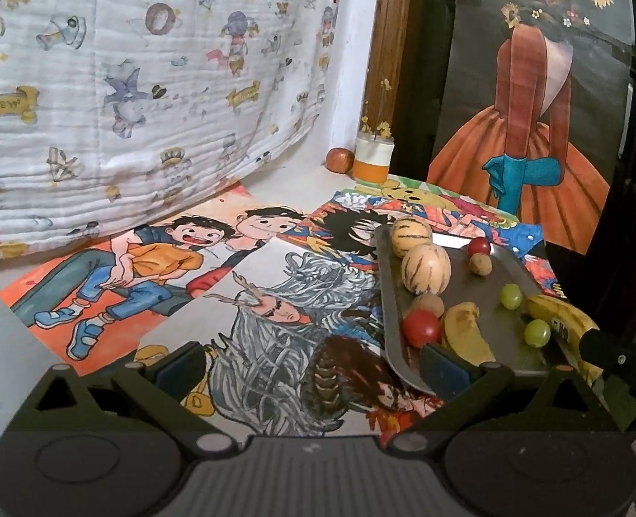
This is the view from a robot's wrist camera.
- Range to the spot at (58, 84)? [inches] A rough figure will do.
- Looks like 7 inches.
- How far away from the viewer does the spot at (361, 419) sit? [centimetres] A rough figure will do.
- I'd estimate 16 centimetres.
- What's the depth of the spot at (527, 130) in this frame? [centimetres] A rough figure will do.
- 79 centimetres.
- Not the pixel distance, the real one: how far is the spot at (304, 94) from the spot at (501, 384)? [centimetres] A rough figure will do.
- The distance is about 56 centimetres.
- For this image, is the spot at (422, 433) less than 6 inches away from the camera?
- yes
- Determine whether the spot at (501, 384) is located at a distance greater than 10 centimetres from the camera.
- no
